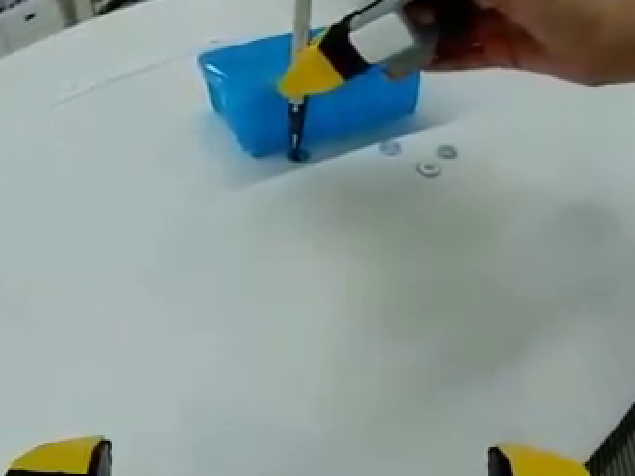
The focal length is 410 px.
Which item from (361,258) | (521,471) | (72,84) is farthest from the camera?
(72,84)

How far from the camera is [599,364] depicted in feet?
0.55

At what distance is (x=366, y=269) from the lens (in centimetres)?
22.0

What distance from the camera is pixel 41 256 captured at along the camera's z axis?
237 millimetres

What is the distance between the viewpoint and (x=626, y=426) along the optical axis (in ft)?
0.47

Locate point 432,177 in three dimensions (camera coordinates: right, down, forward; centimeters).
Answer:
(8.1, -4.3, 27.6)

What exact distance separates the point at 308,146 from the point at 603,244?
0.23 meters

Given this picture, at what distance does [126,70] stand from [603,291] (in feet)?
1.84

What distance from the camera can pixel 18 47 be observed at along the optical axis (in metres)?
1.72

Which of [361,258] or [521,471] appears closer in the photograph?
[521,471]

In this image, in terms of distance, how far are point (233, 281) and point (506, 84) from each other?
362 millimetres

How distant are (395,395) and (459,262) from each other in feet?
0.29

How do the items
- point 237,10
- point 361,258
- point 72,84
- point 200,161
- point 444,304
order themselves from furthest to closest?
1. point 237,10
2. point 72,84
3. point 200,161
4. point 361,258
5. point 444,304

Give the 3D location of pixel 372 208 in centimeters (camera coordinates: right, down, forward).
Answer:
(3.5, -1.9, 25.4)

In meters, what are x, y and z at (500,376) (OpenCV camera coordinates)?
(0.087, 0.065, 0.171)

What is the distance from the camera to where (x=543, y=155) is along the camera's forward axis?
29.4cm

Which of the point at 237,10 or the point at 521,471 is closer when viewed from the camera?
the point at 521,471

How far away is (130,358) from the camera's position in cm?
18.4

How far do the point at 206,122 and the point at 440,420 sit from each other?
0.30 metres

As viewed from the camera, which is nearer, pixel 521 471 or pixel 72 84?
pixel 521 471

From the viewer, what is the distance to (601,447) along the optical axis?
0.452ft

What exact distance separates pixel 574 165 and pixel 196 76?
0.40 meters

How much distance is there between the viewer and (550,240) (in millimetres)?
229
